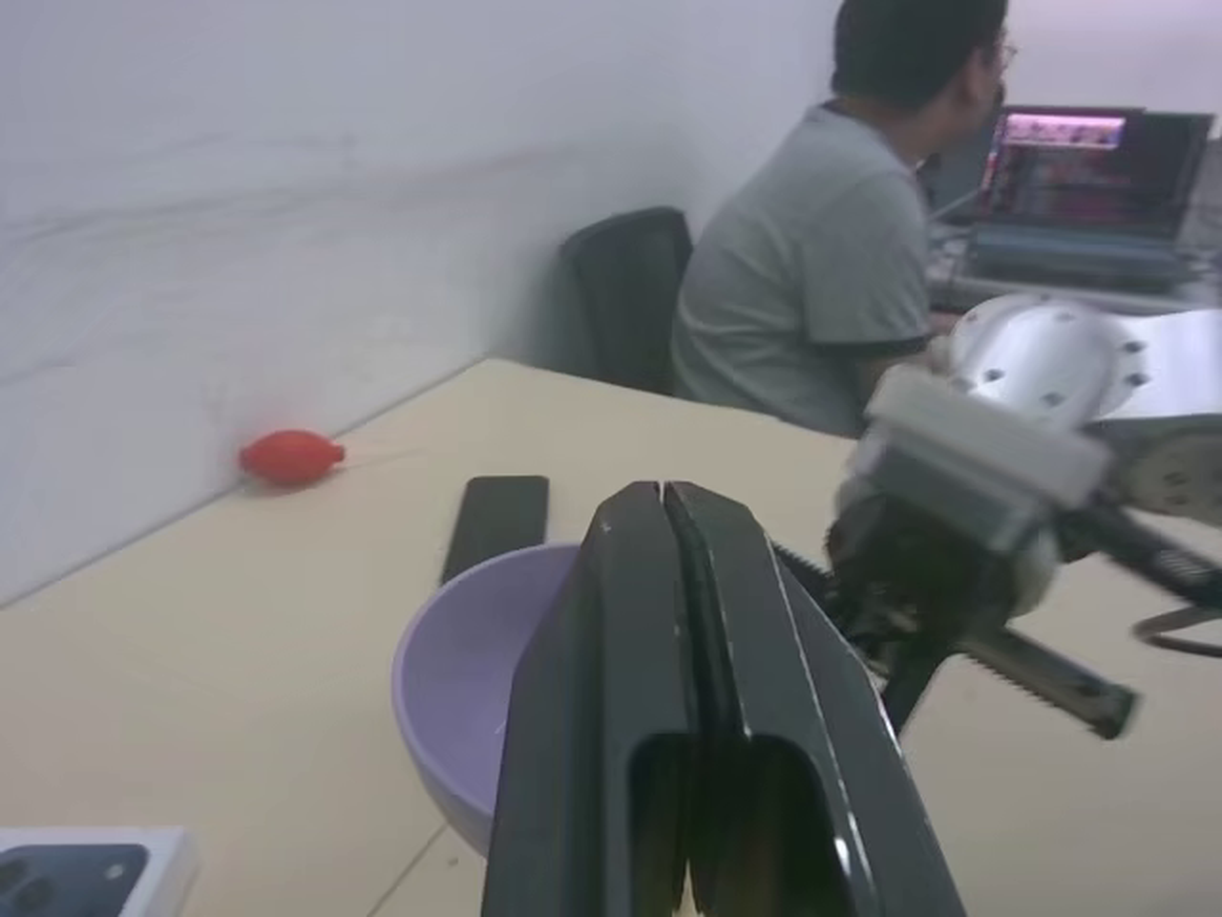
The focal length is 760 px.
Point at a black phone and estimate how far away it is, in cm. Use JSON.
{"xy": [493, 520], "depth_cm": 59.5}
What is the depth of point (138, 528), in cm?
57.7
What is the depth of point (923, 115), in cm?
100.4
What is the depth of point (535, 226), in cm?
89.1
